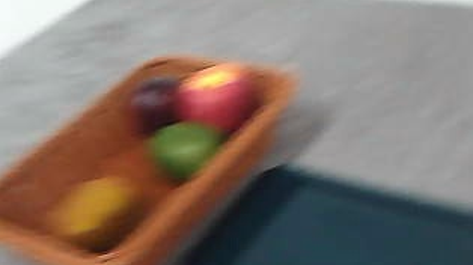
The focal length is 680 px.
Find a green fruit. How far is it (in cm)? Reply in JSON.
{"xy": [181, 146], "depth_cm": 61.1}
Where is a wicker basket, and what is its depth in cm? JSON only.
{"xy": [100, 143], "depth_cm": 68.2}
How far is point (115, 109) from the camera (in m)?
0.694
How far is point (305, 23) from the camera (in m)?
0.871
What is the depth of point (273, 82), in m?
0.664
